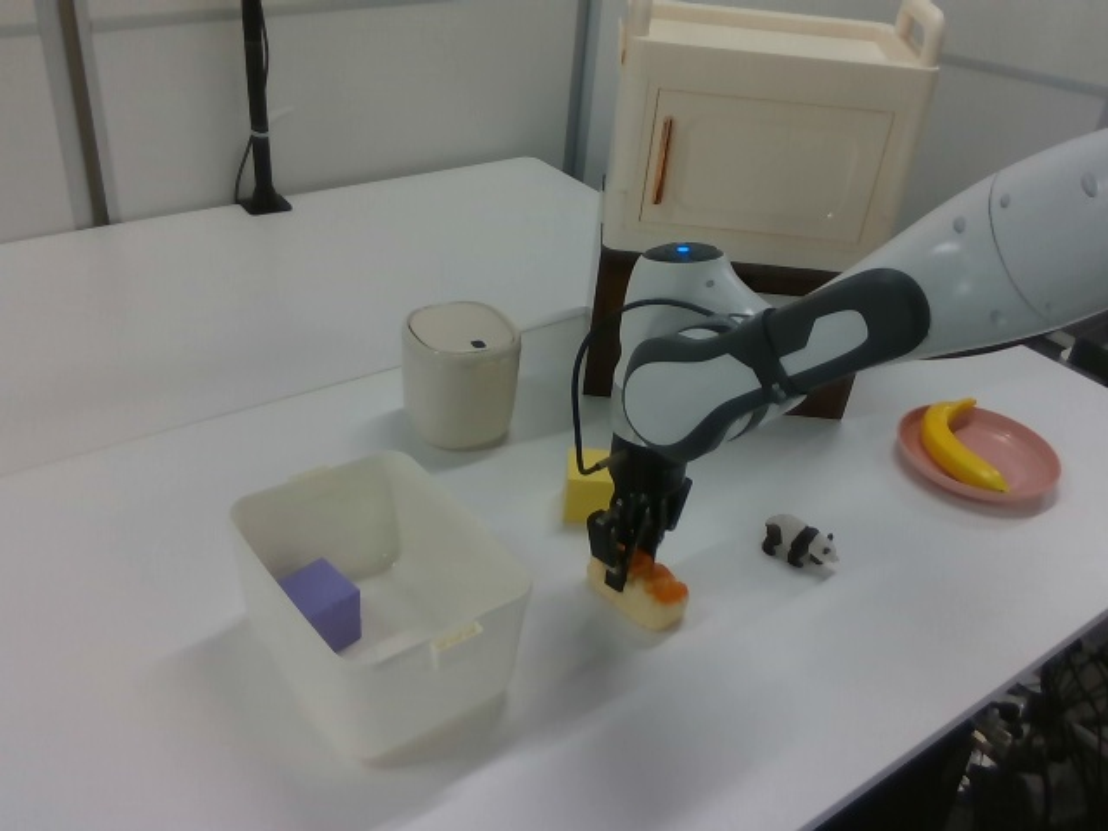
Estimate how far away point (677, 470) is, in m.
0.982
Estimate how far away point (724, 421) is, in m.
0.783
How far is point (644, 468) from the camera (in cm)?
97.1
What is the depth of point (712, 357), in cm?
76.9
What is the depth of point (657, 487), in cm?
98.1
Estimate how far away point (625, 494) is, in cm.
99.2
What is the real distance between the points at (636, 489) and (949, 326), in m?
0.374
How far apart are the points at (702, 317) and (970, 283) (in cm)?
26.0
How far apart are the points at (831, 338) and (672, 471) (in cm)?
30.0
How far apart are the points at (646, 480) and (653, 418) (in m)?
0.183
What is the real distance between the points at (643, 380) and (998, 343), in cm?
25.1
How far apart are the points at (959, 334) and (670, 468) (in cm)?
34.4
